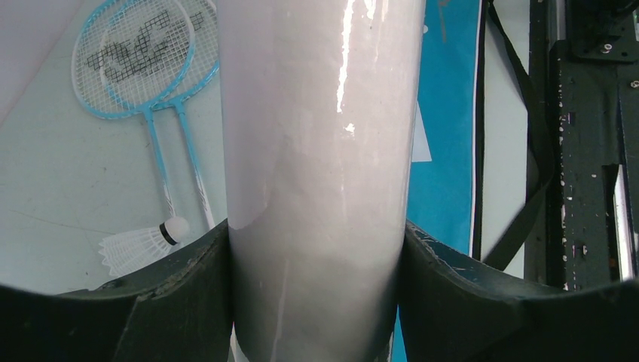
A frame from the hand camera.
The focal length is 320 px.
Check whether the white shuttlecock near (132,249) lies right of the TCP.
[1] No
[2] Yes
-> [1]
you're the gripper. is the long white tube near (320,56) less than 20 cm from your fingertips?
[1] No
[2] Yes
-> [2]
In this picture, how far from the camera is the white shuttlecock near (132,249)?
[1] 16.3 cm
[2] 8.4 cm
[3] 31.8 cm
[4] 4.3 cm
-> [3]
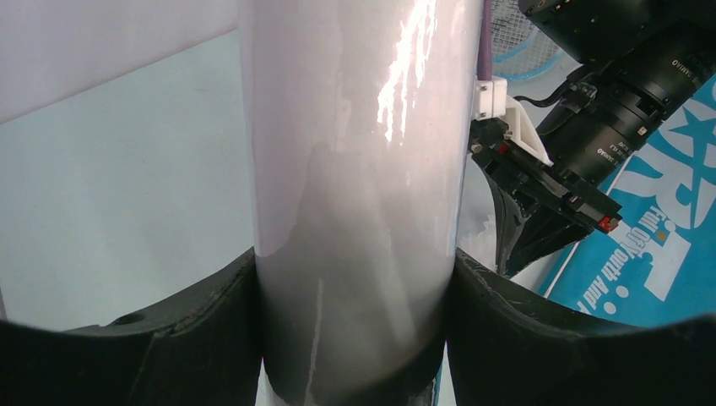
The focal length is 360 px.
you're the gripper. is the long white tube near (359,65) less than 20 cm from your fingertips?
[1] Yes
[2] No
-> [1]
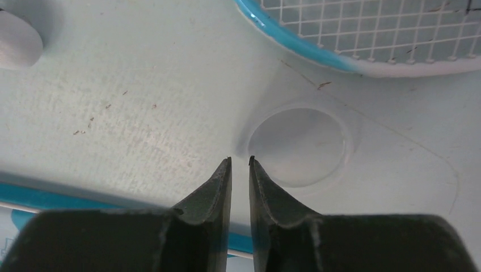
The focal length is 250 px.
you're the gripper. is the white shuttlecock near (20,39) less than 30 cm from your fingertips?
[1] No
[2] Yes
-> [2]
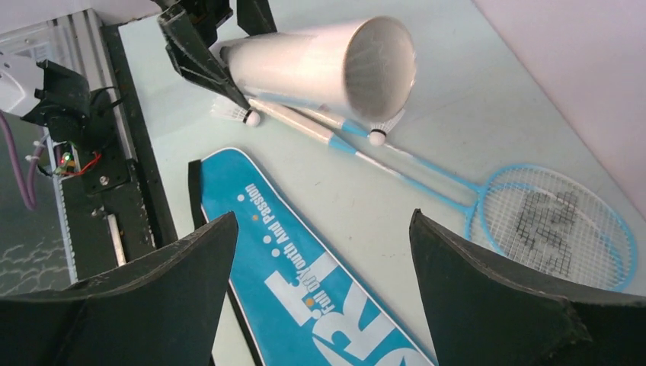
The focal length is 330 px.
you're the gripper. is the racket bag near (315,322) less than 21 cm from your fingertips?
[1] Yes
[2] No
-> [2]
